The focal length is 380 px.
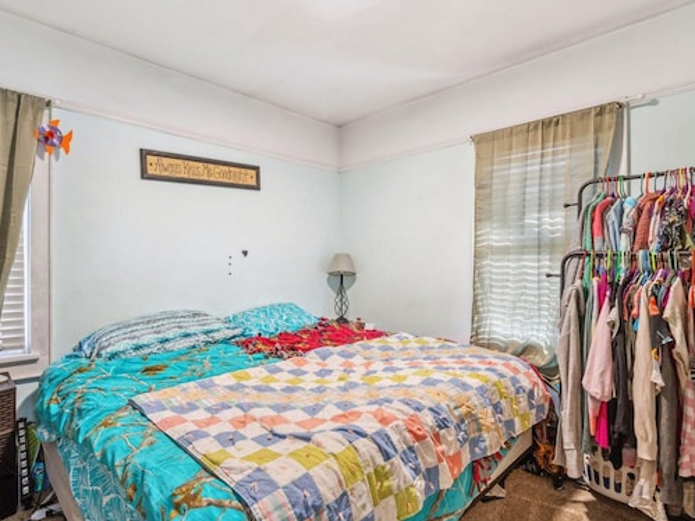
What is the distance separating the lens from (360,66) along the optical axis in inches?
112

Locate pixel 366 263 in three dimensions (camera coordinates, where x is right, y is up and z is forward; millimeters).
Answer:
(196, -33, 3923)

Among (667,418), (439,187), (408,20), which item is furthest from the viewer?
(439,187)

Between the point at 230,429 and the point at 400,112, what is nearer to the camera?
the point at 230,429

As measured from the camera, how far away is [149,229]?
2.79 m

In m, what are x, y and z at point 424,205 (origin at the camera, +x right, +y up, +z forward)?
(0.69, 0.50, 3.47)

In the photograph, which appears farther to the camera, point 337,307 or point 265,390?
point 337,307

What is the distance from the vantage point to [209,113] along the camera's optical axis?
3.11 metres

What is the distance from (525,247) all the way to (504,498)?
161cm

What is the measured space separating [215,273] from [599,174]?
2867 millimetres

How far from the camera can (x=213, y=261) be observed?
315cm

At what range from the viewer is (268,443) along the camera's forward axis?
1.26 metres

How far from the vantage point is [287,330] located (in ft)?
10.1

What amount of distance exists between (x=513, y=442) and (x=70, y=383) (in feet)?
7.67

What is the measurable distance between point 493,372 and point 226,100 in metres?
2.91

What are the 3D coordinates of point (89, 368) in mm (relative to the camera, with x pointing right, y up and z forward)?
(-1395, -582, 2031)

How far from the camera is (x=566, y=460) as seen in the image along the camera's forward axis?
2.12 meters

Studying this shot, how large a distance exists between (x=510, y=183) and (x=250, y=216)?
2.17m

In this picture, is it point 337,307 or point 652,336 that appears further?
point 337,307

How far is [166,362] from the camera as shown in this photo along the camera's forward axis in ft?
7.16

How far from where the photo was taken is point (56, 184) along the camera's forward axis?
237 cm

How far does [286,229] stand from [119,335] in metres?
1.75

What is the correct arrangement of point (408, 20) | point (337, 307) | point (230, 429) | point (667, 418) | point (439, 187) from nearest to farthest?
point (230, 429) < point (667, 418) < point (408, 20) < point (439, 187) < point (337, 307)
